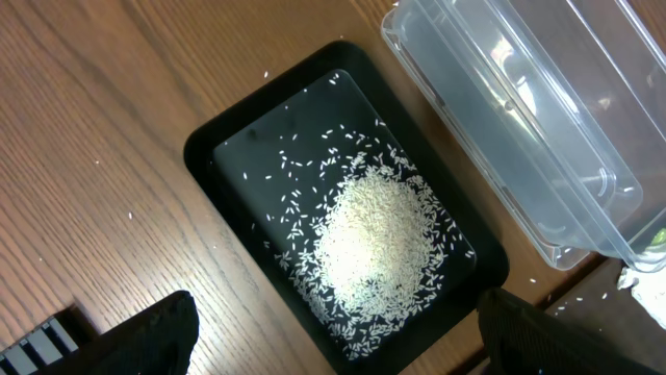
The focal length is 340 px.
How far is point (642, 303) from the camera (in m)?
0.360
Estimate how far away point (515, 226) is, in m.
0.354
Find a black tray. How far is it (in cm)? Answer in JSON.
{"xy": [302, 105], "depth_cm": 33.2}
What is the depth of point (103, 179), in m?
0.306
